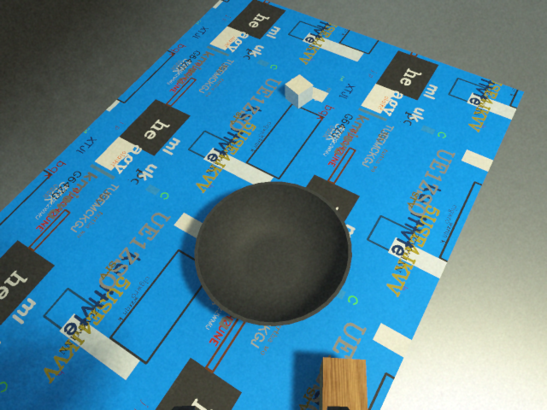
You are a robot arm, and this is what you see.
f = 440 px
Please give distance of the cube seen at (x=298, y=91) from the bowl seen at (x=273, y=254). -> 189 millimetres
Need to know the nearer one: the bowl seen at (x=273, y=254) or the block seen at (x=343, y=383). -> the block
Depth estimate for the cube seen at (x=298, y=91), please. -> 482 millimetres
Check which of pixel (x=406, y=342) and pixel (x=516, y=2) is farther from the camera. -> pixel (x=516, y=2)
Let me know the depth of pixel (x=485, y=316). -> 374 millimetres
What distance separates the block seen at (x=343, y=383) from pixel (x=173, y=192)? -> 250 millimetres
quick q: pixel (x=287, y=316) farther from cam than pixel (x=105, y=236)? Reply YES or NO. -> NO
